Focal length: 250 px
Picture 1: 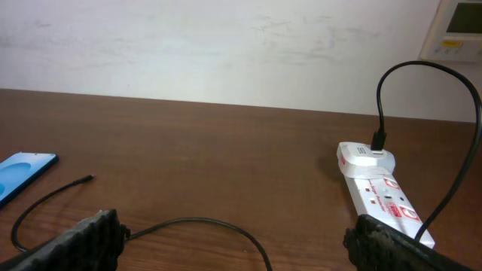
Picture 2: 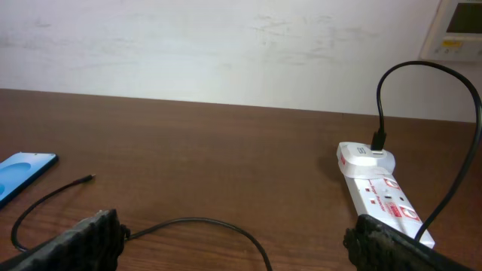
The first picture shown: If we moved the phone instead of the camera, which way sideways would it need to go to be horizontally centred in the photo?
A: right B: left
A: right
